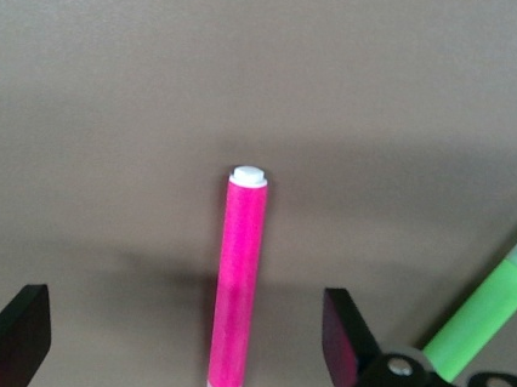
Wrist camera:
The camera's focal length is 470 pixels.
Suppose the green pen @ [511, 291] slid a tiny bit right within the picture. Would its on-screen distance from the magenta-pink pen @ [238, 286] grow?
Yes
From the camera's view, which side of the green pen @ [511, 291] faces away from the magenta-pink pen @ [238, 286], right or left, so a sideways reach there won't hit the magenta-pink pen @ [238, 286]?
Right
